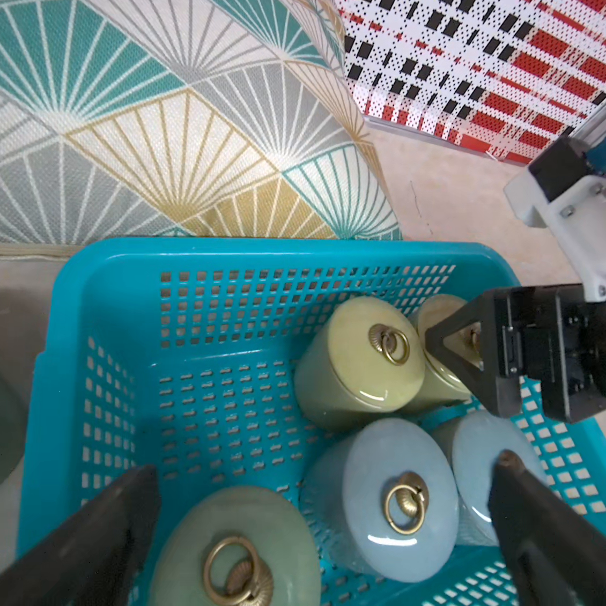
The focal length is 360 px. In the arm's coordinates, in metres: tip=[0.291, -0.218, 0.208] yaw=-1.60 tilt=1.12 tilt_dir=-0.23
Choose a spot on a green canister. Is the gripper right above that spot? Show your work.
Green canister: pixel (237, 546)
Where the gripper would land: (240, 516)
Offset right in the image ≈ -0.001 m
Offset up in the image ≈ -0.011 m
Image right, in the arm's axes = (cos(yaw), sin(yaw)) = (cos(-1.60), sin(-1.60)) = (-0.029, -1.000)
Image up, in the arm's axes = (-sin(yaw), cos(yaw)) = (1.000, -0.029)
Move = offset right × image right + offset up × image up = -0.001 × (-0.029, -1.000) + (-0.011) × (1.000, -0.029) = (-0.011, 0.001) m
New position = tip + move = (0.291, -0.218) + (-0.011, 0.001) = (0.280, -0.217) m
Distance to move = √((-0.011)² + 0.001²) = 0.011 m
Lined up (within 0.02 m)? 0.011 < 0.02, so yes
